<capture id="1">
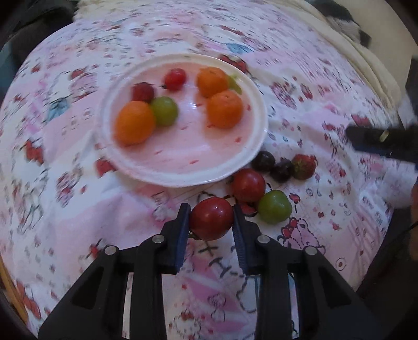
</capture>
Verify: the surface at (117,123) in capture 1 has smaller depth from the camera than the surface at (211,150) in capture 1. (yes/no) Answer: yes
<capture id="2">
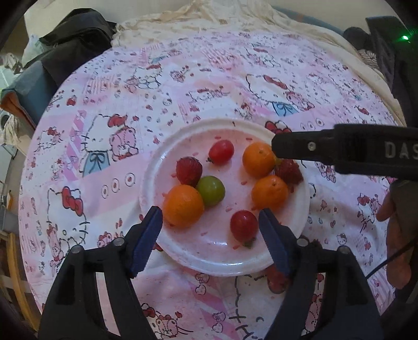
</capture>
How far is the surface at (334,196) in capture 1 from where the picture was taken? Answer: ~15.8 centimetres
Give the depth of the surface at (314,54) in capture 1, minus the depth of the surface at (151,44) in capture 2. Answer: -23.8 centimetres
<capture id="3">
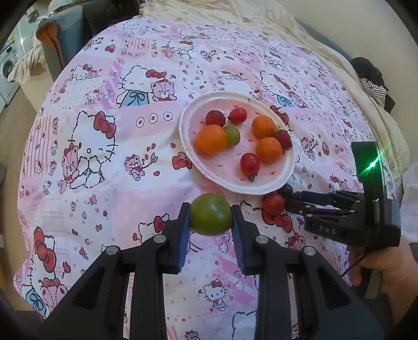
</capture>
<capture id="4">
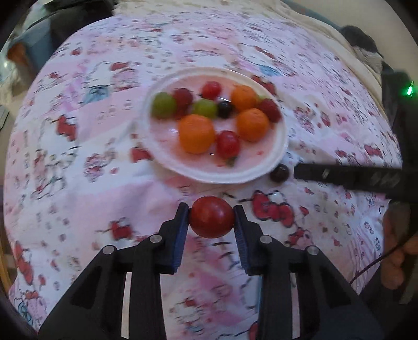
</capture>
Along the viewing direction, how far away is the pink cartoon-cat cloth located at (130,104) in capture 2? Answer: ~26.1 centimetres
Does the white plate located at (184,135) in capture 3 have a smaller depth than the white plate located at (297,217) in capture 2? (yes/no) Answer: no
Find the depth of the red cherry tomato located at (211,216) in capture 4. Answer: ~10.3 centimetres
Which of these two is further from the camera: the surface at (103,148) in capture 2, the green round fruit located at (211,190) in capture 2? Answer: the surface at (103,148) in capture 2
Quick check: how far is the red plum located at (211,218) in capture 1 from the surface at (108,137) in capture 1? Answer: ~12.7 centimetres
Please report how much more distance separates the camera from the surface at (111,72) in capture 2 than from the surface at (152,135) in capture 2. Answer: ~11.4 centimetres
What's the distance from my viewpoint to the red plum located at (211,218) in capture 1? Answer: ~10.2 centimetres
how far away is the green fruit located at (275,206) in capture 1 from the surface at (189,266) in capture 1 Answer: ~9.2 centimetres
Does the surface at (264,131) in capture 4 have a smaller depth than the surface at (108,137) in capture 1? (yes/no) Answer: no
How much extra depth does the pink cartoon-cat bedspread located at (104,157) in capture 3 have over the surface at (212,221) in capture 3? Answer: ~9.3 centimetres
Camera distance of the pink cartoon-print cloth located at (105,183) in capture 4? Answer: ~14.0 centimetres
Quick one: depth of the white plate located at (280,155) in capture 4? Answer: ~17.7 centimetres
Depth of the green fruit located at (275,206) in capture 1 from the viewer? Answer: ~13.2 centimetres
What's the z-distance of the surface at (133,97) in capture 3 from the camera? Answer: ~23.4 centimetres
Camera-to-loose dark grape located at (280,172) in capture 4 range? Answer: ~18.0 centimetres
